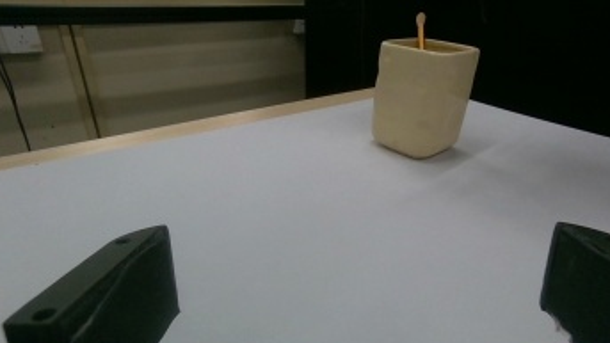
- width of the cream square cup in centimetres? Roughly is fine.
- 10 centimeters
